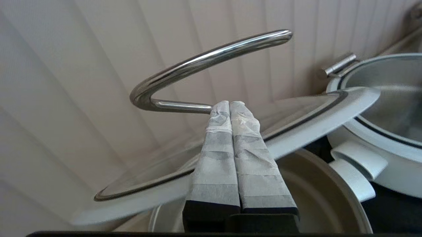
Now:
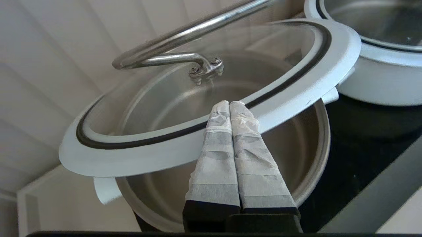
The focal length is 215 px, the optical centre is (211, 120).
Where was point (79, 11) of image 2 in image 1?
[120, 103]
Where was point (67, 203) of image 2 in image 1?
out of view
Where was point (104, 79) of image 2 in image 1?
[132, 157]
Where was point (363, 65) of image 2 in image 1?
[394, 160]
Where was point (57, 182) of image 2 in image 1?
out of view
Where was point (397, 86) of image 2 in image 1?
out of view
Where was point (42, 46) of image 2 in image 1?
[83, 133]
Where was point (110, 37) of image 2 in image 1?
[144, 121]
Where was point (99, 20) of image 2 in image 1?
[137, 109]
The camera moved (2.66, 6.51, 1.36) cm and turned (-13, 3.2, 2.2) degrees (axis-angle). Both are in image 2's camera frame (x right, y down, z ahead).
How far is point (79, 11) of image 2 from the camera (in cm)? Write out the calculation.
Same point in image 1: (120, 103)
Lens distortion: small
With the camera's turn undone = (120, 103) rotated by (13, -3.2, -2.2) degrees = (99, 55)
Parallax in y = 55 - 11 = 44 px
Pixels from centre = 55 - 120 = -65 px
Depth = (focal length × move down - pixels from centre × move ahead) / parallax = (215 × 6.51 - (-65) × 1.36) / 44 = (1399.65 - (-88.4)) / 44 = 1488.05 / 44 = 33.8 cm
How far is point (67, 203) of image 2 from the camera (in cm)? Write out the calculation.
Same point in image 1: out of view, so can't triangulate
Depth by eye ≈ 42.4 cm
